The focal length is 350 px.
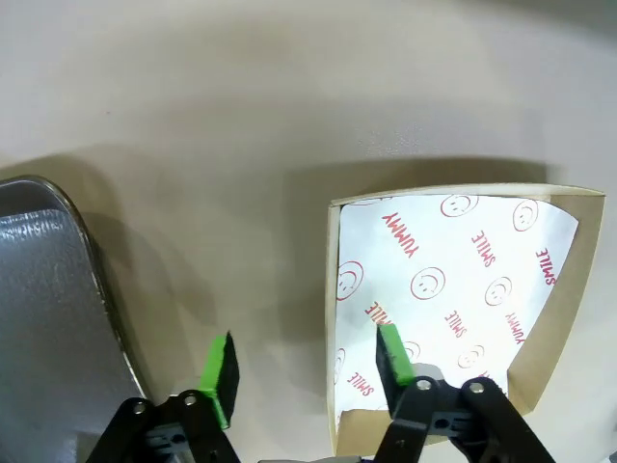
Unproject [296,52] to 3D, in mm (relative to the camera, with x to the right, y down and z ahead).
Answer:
(-5, -70, 121)

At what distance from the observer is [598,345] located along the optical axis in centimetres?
19.6

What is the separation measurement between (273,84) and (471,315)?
0.15 m

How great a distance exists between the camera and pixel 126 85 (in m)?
0.12

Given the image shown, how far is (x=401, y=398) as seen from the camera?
9.1cm

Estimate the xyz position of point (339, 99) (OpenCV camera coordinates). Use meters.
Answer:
(0.012, -0.053, 0.128)

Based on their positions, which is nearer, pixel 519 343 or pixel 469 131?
pixel 469 131

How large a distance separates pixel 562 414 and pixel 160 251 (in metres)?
0.34

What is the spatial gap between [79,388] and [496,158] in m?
0.26

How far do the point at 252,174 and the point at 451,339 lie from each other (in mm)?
132

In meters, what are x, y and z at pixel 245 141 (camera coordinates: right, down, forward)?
(-0.025, -0.037, 0.131)

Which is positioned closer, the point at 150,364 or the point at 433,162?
the point at 433,162

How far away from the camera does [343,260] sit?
0.15 m

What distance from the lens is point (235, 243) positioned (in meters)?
0.15

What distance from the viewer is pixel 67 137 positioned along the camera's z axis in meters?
0.12

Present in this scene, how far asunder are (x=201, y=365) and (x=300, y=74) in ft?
0.48

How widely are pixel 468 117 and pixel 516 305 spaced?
10.6 centimetres

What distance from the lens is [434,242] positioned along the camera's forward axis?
149mm

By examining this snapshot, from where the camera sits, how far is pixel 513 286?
162 millimetres

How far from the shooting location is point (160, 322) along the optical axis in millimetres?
157

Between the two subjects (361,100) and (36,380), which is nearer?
(361,100)
